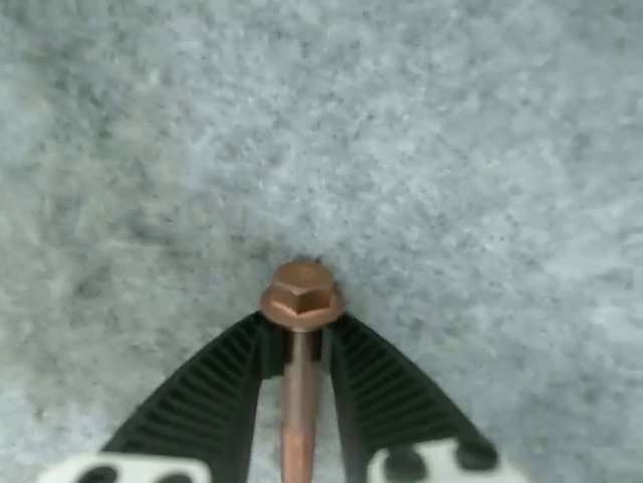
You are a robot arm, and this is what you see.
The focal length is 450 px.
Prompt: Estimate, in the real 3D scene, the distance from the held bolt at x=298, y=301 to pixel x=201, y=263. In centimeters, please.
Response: I get 3.0 cm.

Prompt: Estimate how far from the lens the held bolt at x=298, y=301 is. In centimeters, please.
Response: I'd say 10.8 cm.

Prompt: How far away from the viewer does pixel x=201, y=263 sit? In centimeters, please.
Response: 12.0 cm, roughly.

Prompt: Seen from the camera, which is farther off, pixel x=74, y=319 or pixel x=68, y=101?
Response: Pixel x=74, y=319 is farther.

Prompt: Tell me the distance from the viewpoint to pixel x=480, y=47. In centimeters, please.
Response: About 9.5 cm.

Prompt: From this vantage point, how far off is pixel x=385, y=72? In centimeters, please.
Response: It's about 9.9 cm away.

